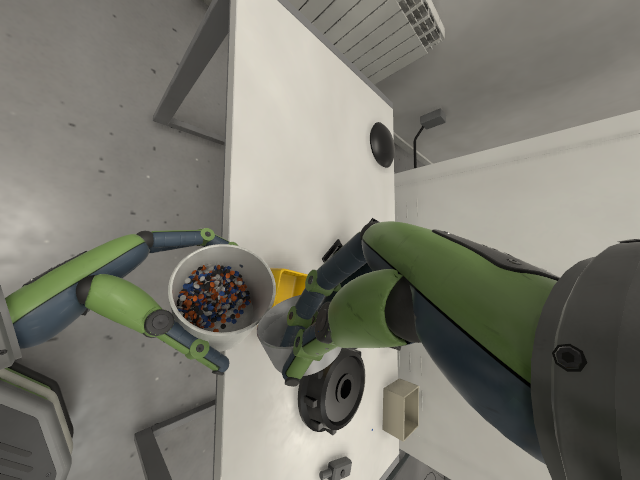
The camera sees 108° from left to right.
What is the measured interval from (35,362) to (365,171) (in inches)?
46.04

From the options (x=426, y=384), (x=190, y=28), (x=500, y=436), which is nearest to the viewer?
(x=500, y=436)

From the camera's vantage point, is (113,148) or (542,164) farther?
(113,148)

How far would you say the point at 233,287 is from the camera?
294 millimetres

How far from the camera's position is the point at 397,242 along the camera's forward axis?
0.093 m

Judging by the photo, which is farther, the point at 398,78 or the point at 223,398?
the point at 398,78

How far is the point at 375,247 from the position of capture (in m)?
0.104

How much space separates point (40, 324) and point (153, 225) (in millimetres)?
936

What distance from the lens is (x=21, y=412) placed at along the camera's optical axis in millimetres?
537

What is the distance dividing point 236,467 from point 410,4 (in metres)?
1.688

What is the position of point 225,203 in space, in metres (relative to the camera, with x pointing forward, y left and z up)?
(0.419, 0.169, 0.065)

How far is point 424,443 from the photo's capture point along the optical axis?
0.833 meters

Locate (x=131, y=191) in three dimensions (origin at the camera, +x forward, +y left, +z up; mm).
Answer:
(904, 728, 187)

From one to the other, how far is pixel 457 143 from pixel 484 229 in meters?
2.296

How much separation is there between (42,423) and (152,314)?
738mm

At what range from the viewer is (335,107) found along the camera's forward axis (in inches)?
24.70

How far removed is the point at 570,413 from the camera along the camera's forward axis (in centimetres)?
3.5

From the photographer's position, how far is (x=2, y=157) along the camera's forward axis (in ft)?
2.272

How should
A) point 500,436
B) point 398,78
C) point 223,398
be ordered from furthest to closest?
point 398,78, point 500,436, point 223,398

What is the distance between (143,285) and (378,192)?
956 millimetres

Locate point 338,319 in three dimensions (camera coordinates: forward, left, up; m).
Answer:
(0.100, -0.008, -0.034)

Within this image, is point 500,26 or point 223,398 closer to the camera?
point 223,398

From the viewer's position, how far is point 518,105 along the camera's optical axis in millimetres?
1908
